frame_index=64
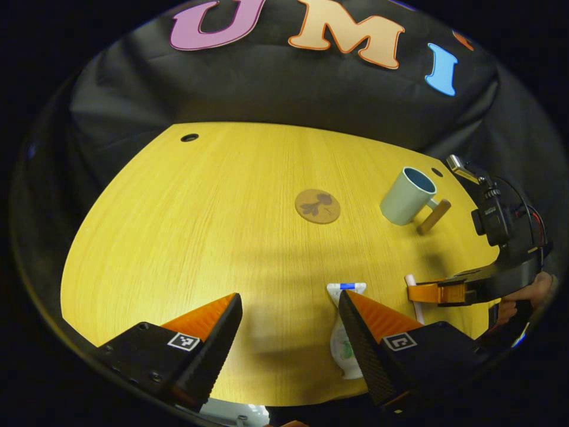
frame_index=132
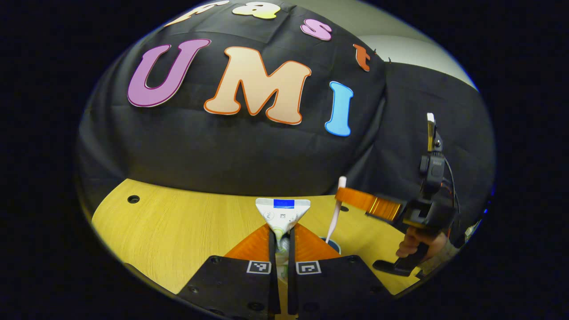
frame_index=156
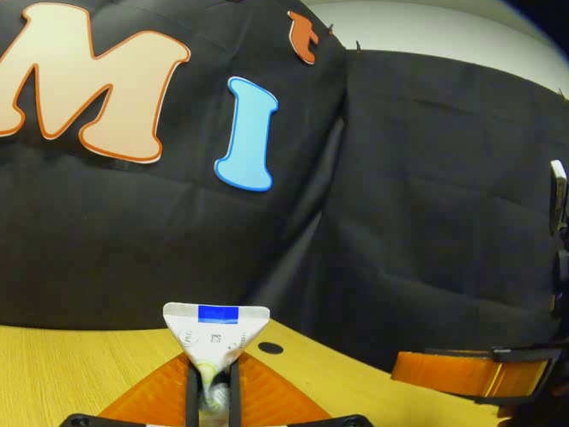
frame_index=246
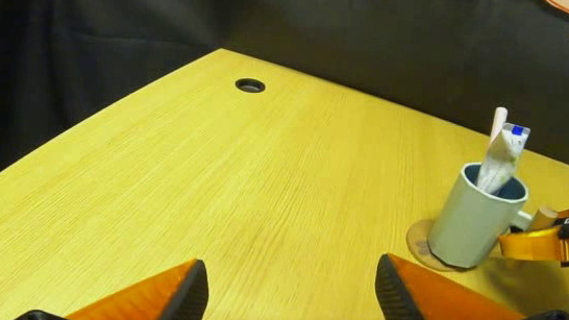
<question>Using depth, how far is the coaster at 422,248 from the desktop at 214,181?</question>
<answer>That's roughly 24.6 cm.</answer>
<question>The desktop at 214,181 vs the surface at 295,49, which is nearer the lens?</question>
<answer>It's the desktop at 214,181.</answer>
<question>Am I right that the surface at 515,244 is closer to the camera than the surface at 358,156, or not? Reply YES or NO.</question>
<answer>YES</answer>
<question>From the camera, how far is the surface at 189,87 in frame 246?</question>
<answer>Approximately 52.6 cm.</answer>
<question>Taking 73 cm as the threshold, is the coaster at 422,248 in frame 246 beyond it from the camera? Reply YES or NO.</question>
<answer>NO</answer>
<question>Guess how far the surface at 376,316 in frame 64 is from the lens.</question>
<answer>Looks like 9.2 cm.</answer>
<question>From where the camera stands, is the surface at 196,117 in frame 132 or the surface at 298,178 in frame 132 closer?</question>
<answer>It's the surface at 196,117 in frame 132.</answer>
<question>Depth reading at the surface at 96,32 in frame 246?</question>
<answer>The surface at 96,32 in frame 246 sits about 63.7 cm away.</answer>
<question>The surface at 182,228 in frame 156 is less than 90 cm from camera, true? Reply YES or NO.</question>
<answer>YES</answer>
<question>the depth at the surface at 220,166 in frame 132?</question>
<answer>Roughly 44.6 cm.</answer>
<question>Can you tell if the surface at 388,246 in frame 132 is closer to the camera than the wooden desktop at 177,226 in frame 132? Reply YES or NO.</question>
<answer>NO</answer>
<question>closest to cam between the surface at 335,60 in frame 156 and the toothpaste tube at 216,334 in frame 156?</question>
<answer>The toothpaste tube at 216,334 in frame 156 is closer.</answer>
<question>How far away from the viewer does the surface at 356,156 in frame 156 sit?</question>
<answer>I'd say 98.1 cm.</answer>
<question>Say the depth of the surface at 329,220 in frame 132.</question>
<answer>Its depth is about 50.6 cm.</answer>
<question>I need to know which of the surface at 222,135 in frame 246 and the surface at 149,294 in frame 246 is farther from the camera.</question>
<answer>My answer is the surface at 222,135 in frame 246.</answer>
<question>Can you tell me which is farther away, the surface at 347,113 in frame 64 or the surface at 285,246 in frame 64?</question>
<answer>I'd go with the surface at 347,113 in frame 64.</answer>
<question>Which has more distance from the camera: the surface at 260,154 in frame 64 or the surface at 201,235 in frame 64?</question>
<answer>the surface at 260,154 in frame 64</answer>
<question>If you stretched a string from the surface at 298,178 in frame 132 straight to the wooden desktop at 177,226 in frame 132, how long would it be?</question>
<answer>49.5 cm or so.</answer>
